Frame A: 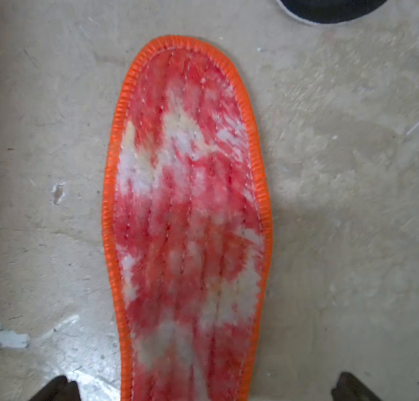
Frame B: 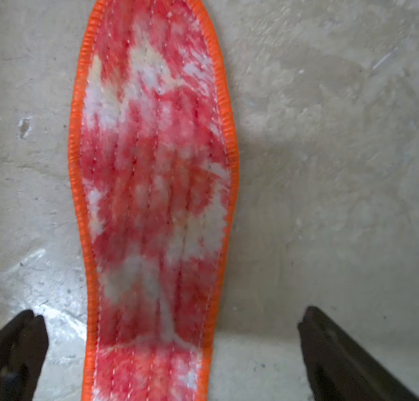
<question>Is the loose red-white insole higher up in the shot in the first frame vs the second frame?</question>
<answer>No.</answer>
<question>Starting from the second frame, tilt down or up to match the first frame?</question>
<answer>Up.</answer>
